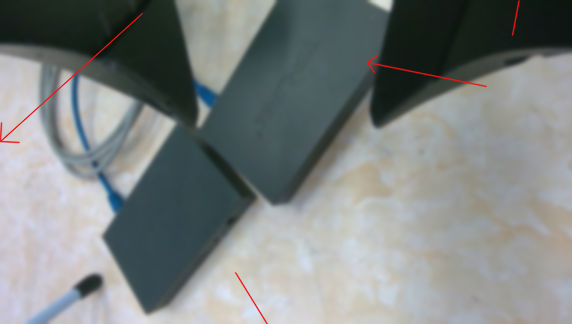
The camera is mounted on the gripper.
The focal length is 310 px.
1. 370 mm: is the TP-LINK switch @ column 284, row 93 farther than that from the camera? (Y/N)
N
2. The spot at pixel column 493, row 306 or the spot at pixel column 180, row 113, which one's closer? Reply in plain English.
The spot at pixel column 180, row 113 is the nearer one.
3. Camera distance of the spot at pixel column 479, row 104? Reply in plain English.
201 mm or so.
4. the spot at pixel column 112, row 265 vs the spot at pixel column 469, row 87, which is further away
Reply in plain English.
The spot at pixel column 112, row 265 is farther.
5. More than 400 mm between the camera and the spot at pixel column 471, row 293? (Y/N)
N
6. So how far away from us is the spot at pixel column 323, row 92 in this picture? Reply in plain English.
It's roughly 223 mm from the lens.
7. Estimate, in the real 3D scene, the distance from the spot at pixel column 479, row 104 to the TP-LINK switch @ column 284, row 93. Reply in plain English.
The distance is about 134 mm.
